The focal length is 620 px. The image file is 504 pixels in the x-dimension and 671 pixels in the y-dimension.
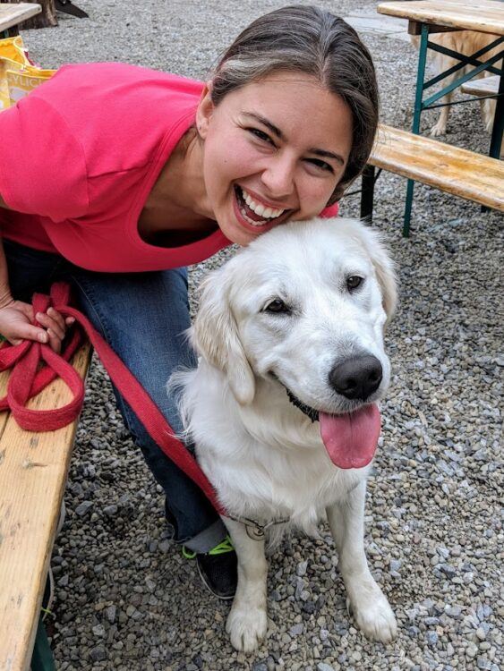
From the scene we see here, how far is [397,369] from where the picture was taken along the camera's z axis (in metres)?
3.09

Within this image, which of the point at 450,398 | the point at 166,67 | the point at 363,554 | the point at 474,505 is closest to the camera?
the point at 363,554

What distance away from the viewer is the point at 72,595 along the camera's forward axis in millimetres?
2082

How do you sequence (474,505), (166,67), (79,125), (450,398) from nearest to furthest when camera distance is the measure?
(79,125), (474,505), (450,398), (166,67)

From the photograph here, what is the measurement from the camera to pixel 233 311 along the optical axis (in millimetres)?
1613

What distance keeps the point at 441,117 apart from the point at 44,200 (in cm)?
461

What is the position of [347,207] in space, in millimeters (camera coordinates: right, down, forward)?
(728, -976, 4688)

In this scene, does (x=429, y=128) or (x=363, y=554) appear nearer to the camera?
(x=363, y=554)

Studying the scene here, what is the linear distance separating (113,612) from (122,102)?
1.60m

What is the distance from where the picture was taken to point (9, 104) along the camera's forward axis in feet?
7.84

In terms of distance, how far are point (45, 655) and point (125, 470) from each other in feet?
3.38

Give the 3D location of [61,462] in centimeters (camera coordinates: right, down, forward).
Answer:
(-47, 31, 150)

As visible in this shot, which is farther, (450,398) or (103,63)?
(450,398)

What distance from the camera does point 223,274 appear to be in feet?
5.43

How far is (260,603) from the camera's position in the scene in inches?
78.5

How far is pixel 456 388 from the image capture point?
116 inches

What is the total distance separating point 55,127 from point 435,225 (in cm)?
323

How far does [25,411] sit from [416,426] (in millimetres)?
1748

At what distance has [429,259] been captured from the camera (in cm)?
397

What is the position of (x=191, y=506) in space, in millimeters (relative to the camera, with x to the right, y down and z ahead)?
(-200, 563, 2027)

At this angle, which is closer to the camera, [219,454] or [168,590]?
[219,454]

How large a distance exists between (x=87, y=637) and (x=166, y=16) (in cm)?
1089

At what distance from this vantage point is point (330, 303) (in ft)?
4.86
